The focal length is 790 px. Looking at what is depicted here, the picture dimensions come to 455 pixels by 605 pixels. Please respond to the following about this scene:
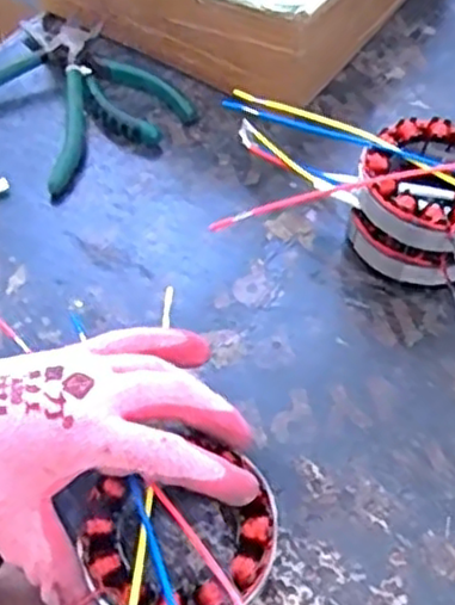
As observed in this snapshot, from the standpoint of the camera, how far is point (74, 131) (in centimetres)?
53.4

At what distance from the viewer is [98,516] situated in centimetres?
36.6

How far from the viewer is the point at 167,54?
1.861 feet

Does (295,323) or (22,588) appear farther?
(22,588)

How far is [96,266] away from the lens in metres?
0.480

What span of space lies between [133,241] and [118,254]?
13mm

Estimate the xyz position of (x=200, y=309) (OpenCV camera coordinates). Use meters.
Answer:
(-0.016, 0.004, 0.465)

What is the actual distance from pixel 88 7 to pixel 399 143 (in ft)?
0.883

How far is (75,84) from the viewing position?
549mm

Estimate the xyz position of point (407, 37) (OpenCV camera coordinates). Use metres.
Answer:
(0.144, -0.212, 0.610)

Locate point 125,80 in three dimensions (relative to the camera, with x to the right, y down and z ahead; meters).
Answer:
(-0.073, -0.161, 0.569)

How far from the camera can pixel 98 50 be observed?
1.858 ft

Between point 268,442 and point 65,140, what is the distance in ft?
0.820

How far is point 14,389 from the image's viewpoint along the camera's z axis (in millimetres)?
339

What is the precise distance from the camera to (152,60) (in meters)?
0.587

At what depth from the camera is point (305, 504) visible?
1.306 feet

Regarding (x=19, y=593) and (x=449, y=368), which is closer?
(x=449, y=368)

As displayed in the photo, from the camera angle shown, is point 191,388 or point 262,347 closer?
point 191,388

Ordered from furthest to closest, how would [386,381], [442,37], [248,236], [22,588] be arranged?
[22,588] → [442,37] → [248,236] → [386,381]

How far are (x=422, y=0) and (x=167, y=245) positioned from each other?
334 millimetres

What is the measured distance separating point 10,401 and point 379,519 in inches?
7.37

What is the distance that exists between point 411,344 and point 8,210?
264 mm

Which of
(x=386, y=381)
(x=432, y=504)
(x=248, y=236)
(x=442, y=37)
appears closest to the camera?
(x=432, y=504)
